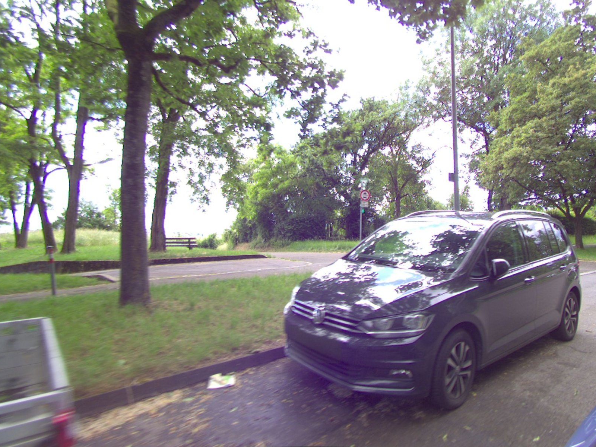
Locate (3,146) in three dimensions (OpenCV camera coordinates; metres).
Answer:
(-13.63, -3.45, 17.71)

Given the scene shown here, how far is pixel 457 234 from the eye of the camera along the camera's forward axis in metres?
5.61

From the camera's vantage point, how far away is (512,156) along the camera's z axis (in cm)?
1520

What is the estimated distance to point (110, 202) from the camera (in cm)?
3956

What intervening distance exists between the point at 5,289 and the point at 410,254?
856 centimetres

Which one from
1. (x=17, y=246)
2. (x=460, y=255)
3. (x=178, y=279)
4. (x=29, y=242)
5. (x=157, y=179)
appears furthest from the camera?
(x=29, y=242)

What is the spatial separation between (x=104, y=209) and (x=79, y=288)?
121 ft

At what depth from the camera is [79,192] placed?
57456 millimetres

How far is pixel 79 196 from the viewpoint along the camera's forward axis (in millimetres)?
57098

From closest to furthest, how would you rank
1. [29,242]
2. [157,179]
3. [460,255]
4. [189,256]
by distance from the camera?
[460,255] → [189,256] → [157,179] → [29,242]

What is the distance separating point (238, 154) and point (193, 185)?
3.07 meters

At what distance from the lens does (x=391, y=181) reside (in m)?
33.0

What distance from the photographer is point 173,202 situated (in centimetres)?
1848

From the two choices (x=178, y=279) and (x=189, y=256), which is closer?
(x=178, y=279)

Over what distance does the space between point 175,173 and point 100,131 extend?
11.1 meters

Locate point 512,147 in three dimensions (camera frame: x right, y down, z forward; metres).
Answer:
(9.30, -3.17, 15.65)

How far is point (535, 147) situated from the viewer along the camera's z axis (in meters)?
15.0

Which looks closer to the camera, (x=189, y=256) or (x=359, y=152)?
(x=189, y=256)

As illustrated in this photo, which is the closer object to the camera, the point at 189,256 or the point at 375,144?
the point at 189,256

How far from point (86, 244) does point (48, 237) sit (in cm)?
477

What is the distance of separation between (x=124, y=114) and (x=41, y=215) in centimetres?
1846

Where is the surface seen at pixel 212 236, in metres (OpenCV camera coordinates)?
(-14.55, 2.12, 64.33)

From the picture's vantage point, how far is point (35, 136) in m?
21.7
